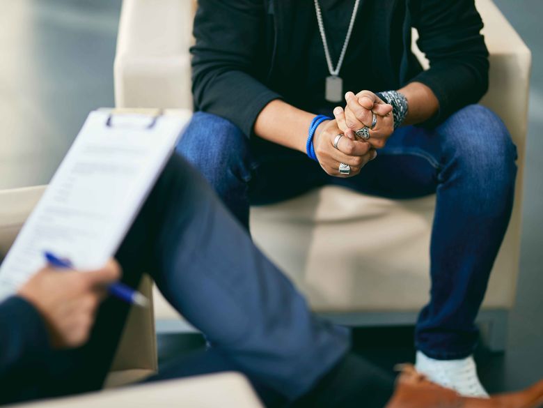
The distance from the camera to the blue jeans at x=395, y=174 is 2.0 m.
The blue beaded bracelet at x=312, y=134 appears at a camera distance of 1.9 m.
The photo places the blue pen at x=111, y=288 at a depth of 1.4 m.
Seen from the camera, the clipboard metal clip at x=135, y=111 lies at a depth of 1.5 m.
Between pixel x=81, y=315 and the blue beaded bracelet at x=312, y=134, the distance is 0.7 m.
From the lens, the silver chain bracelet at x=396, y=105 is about 1.9 m away.
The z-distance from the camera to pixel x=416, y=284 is 2.1 m.
